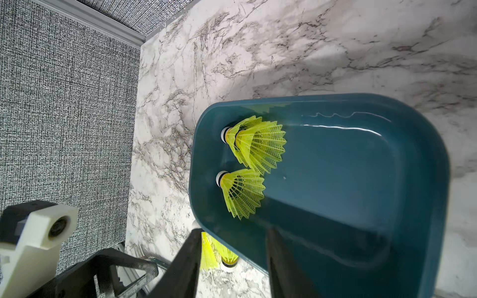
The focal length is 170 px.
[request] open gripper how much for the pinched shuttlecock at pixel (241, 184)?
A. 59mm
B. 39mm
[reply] A
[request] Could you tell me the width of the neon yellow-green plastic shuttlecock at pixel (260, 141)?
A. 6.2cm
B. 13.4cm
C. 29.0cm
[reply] A
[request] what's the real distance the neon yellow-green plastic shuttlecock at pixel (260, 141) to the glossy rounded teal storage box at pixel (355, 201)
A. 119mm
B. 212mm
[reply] A
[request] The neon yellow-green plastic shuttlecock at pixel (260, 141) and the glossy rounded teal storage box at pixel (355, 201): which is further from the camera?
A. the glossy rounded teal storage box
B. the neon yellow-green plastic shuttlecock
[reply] B
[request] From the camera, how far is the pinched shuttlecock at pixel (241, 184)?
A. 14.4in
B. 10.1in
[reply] B
